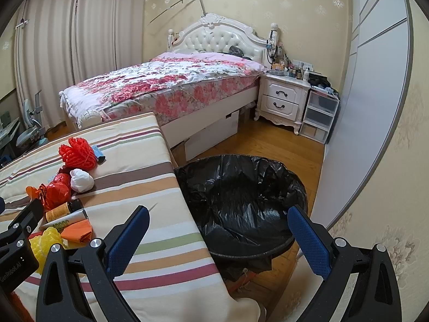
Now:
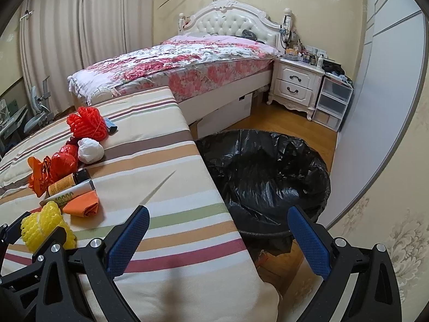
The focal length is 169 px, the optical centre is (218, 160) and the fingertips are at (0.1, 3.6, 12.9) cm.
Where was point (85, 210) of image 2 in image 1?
[81, 237]
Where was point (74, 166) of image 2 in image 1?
[67, 195]
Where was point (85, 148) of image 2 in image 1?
[77, 180]
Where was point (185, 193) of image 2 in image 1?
[167, 224]
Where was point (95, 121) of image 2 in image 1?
[85, 152]
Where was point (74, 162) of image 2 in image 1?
[67, 192]
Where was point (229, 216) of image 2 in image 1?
[203, 244]
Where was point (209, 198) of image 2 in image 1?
[187, 228]
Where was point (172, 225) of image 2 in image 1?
[156, 251]
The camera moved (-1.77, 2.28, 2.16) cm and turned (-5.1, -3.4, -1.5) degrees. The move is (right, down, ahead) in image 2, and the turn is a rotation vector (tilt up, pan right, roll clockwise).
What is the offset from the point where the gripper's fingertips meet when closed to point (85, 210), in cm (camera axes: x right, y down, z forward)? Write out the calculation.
Same point in image 1: (81, 237)
Lens distortion: too large to triangulate
Estimated depth ≈ 12.5 cm
Right of the camera ≈ -13.5 cm
Down from the camera ≈ 5.1 cm
Offset = (right, down, depth) − fingertips = (-13.5, 5.1, 12.5) − (0.1, 3.6, 12.9) = (-13.6, 1.5, -0.4) cm
Between the fingers? no
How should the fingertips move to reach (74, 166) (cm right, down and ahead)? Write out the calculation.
Same point in image 1: (67, 195)
Lens distortion: too large to triangulate
Estimated depth ≈ 16.5 cm
Right of the camera ≈ -19.6 cm
Down from the camera ≈ 0.9 cm
Offset = (right, down, depth) − fingertips = (-19.6, 0.9, 16.5) − (0.1, 3.6, 12.9) = (-19.7, -2.7, 3.6) cm
Between the fingers? no
